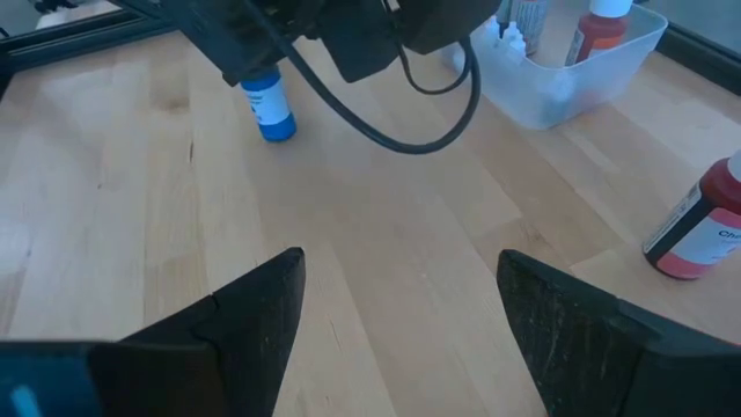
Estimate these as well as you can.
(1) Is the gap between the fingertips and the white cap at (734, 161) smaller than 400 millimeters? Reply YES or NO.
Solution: YES
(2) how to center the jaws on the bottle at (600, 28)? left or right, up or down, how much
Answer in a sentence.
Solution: Lining the jaws up with the bottle at (600, 28) requires a translation of 173 millimeters to the right and 86 millimeters up.
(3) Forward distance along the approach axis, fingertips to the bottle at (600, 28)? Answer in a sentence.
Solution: In the pointing direction, the distance still to close between the jaws and the bottle at (600, 28) is 230 millimeters.
